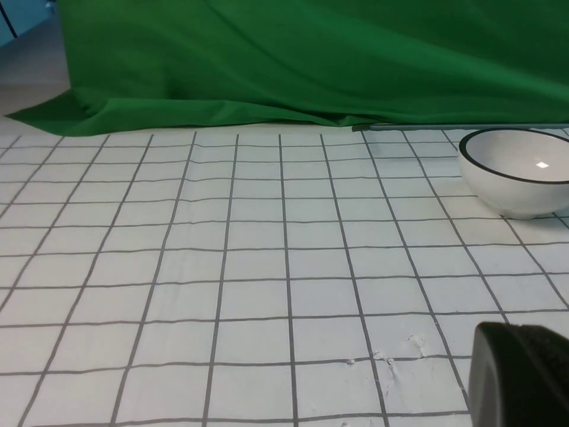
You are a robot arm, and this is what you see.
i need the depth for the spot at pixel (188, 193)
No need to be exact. about 497 millimetres
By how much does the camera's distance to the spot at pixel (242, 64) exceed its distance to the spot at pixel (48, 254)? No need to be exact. about 185 millimetres
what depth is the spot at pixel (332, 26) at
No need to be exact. about 581 millimetres
